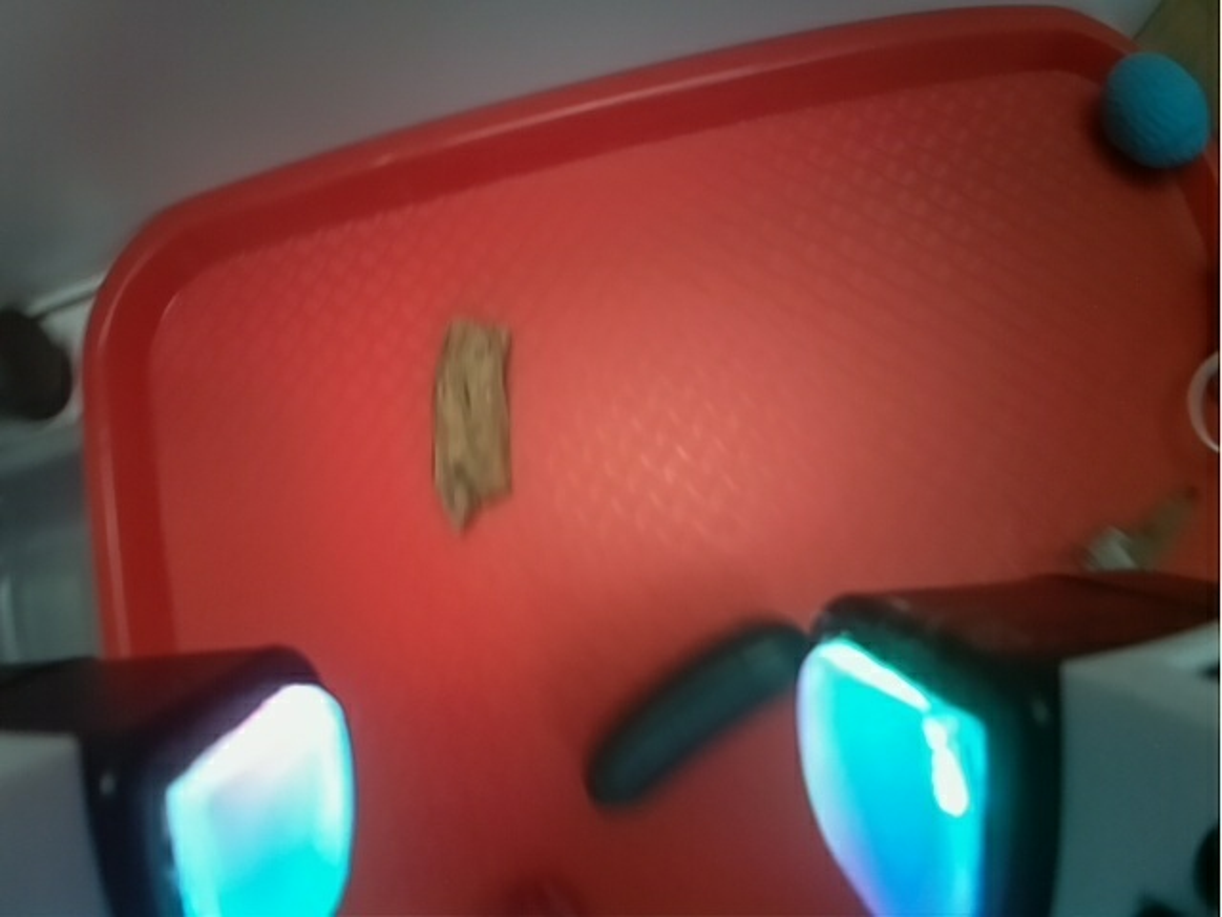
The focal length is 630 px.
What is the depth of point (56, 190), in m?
0.197
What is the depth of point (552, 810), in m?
0.185
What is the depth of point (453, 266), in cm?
21.0
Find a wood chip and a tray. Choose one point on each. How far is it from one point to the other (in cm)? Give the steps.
Wood chip: at (472, 421), depth ~ 19.2 cm
Tray: at (132, 384), depth ~ 21.1 cm
Difference across the image ~ 12.4 cm
Depth difference = 21.1 - 19.2 = 1.9 cm
Distance = sqrt(difference across the image**2 + depth difference**2) = sqrt(12.4**2 + 1.9**2) = 12.5 cm
